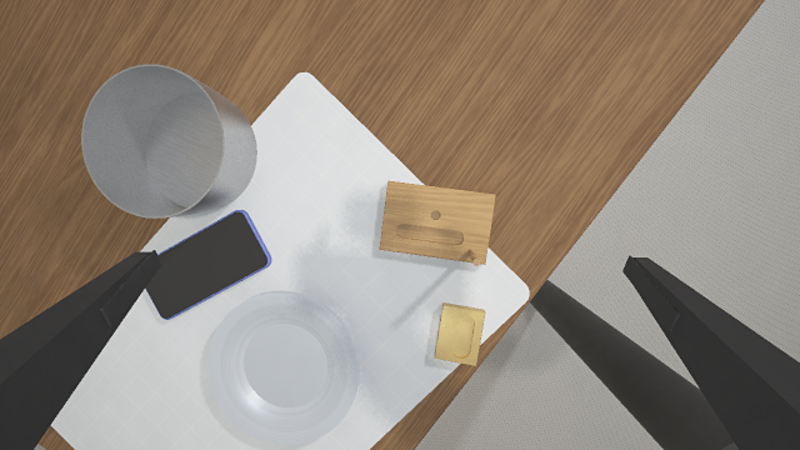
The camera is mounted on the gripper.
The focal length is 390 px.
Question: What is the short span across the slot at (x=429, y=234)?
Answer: 16 mm.

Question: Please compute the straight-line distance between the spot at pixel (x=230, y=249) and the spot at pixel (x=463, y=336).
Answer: 278 mm.

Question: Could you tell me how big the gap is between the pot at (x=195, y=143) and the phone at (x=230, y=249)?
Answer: 11 mm.

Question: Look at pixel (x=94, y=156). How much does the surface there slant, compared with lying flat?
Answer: 89 deg.

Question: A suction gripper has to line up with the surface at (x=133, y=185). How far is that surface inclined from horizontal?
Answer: 86 deg.

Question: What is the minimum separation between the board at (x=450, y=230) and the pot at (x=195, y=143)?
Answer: 150 mm.

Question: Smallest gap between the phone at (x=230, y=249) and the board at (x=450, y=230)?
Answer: 126 mm.

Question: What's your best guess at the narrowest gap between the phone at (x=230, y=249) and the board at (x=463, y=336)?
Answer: 200 mm.

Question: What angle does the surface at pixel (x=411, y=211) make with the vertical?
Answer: 90 deg.

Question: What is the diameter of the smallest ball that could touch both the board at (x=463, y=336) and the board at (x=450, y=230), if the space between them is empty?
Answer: 50 mm.

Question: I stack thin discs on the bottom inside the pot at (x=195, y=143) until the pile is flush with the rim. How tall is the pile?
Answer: 74 mm.

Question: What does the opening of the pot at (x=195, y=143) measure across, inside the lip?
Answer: 141 mm.

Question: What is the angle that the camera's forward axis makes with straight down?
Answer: 6 deg.

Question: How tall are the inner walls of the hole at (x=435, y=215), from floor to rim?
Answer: 8 mm.

